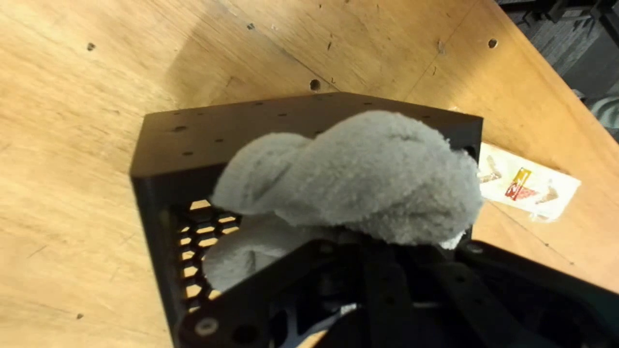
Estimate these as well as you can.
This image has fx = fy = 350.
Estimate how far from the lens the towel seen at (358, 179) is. 115 mm.
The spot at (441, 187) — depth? 116 mm.
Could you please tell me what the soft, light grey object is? It appears to be a bunched-up cloth, such as a small towel.
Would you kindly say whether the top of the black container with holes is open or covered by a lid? Open, with no lid
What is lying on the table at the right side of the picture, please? A small white packet with red and yellow markings
